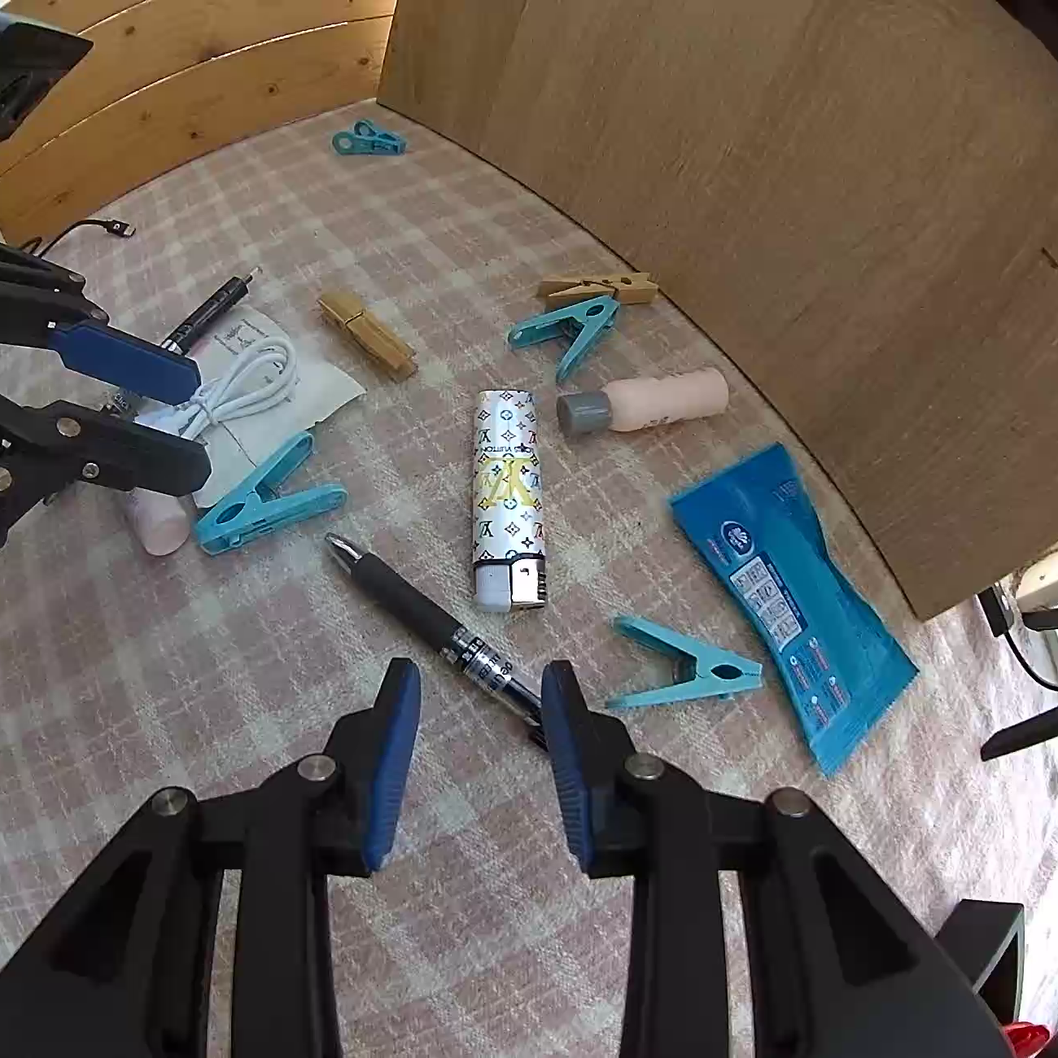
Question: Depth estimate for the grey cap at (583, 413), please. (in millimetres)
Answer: 171

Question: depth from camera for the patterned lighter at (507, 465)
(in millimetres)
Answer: 167

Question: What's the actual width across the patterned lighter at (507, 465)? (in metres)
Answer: 0.023

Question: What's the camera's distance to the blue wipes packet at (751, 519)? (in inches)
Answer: 6.8

